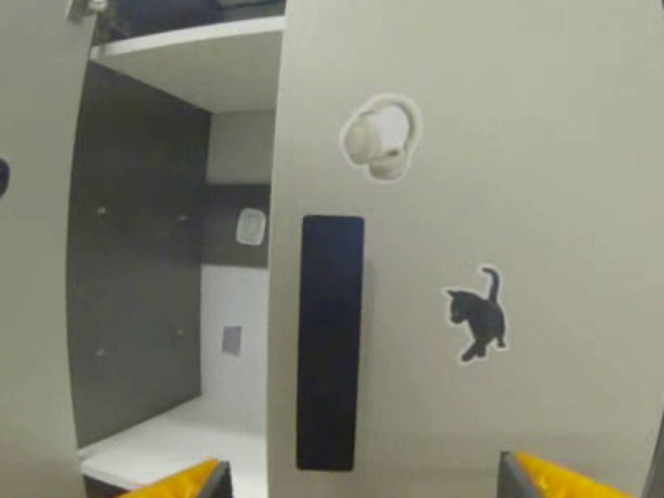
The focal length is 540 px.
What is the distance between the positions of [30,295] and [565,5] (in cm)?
47.0

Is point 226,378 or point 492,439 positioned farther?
point 226,378

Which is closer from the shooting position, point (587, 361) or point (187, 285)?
point (587, 361)

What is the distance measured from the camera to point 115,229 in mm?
517

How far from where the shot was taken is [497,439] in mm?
313

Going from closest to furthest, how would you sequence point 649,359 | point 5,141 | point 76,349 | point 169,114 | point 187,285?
1. point 649,359
2. point 5,141
3. point 76,349
4. point 169,114
5. point 187,285

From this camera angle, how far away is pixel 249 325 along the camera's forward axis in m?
0.692

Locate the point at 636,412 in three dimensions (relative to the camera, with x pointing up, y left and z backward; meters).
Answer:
(-0.127, -0.204, -0.300)

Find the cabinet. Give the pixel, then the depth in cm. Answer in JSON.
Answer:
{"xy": [199, 68], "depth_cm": 49.6}

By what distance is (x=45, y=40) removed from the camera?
36.1 centimetres

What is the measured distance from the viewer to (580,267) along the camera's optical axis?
0.306 m

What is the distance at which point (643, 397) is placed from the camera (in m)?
0.299

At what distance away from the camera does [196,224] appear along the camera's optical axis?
67.8 centimetres

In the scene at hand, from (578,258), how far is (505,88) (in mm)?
131

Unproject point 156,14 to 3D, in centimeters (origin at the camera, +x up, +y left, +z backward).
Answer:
(29.1, 19.6, -51.0)

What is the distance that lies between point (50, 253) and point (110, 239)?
4.37 inches

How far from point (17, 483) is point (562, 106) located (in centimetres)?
52.4

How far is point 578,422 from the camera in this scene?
1.007 ft
